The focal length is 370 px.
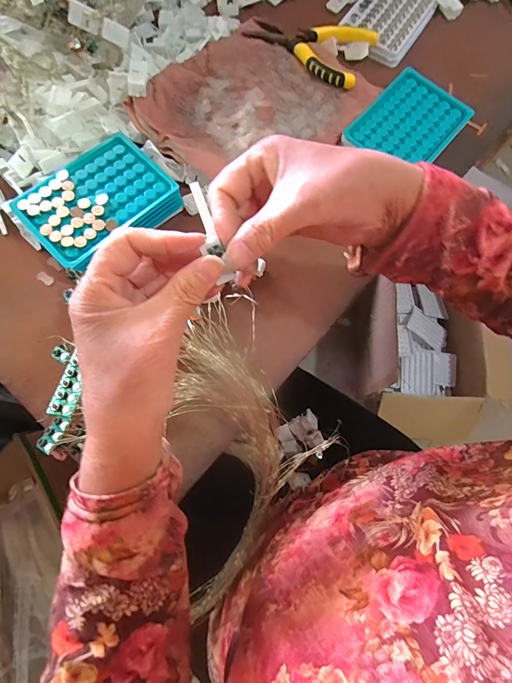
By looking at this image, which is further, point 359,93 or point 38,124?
point 359,93

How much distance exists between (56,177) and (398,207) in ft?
1.062

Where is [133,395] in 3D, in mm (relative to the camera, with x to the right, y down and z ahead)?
(-63, 27, 186)

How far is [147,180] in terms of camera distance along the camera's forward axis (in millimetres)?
363

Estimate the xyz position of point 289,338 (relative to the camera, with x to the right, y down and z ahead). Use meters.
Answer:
(0.033, -0.003, 0.357)

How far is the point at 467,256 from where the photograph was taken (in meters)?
0.233

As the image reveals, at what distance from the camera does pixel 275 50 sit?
447 mm

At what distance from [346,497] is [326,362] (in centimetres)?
81.9

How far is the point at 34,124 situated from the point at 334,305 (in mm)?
367

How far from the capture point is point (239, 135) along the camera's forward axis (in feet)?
1.326

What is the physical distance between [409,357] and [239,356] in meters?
0.850

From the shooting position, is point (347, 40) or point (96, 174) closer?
point (96, 174)

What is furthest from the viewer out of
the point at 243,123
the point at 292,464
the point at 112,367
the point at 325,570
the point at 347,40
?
the point at 347,40

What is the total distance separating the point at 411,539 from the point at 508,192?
147.8 centimetres

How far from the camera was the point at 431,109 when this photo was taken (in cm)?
41.6

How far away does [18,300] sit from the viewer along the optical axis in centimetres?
35.7

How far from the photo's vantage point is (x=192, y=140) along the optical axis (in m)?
0.398

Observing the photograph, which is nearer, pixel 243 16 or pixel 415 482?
pixel 415 482

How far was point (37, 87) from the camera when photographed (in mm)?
373

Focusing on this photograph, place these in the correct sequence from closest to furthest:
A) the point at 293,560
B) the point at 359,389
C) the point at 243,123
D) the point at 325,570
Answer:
the point at 325,570
the point at 293,560
the point at 243,123
the point at 359,389

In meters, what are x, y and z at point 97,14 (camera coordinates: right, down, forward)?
(-0.156, -0.322, 0.360)

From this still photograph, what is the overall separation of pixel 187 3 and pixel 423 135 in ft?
1.135

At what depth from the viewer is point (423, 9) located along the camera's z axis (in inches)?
18.76
